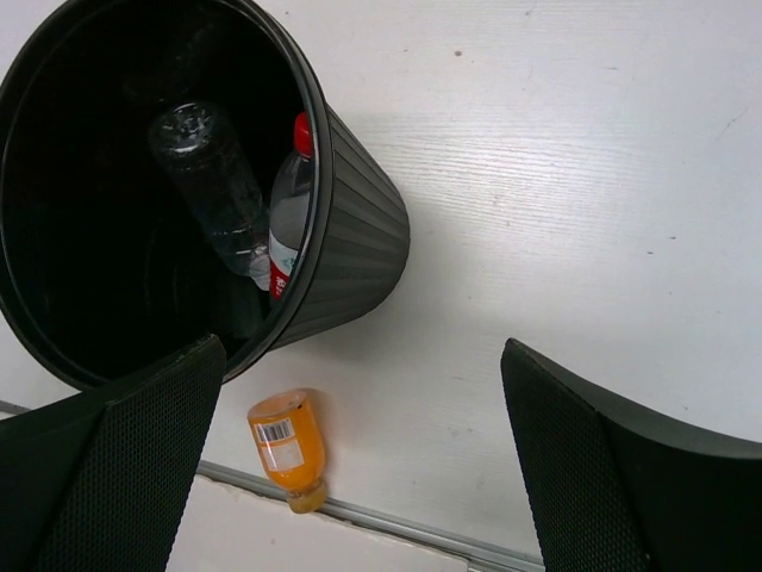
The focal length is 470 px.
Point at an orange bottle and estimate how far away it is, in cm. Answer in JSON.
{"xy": [281, 422], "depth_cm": 44.9}
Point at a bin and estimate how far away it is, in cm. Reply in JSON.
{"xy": [112, 277], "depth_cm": 35.2}
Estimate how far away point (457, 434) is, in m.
0.465
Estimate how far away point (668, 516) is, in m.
0.062
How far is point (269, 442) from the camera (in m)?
0.451
